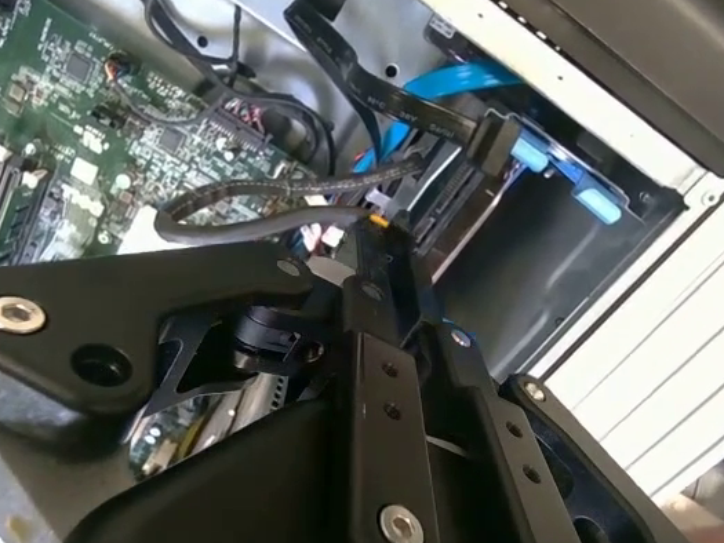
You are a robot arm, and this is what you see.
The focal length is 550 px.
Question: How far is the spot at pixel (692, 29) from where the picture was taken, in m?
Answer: 0.146 meters

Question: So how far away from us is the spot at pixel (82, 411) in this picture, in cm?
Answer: 6.4 centimeters

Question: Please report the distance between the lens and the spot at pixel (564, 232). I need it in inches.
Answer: 9.2 inches

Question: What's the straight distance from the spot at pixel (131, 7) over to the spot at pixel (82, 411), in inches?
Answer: 11.6 inches

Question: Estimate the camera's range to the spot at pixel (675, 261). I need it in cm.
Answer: 35.8 centimeters

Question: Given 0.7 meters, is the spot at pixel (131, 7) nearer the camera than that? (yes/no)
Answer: yes

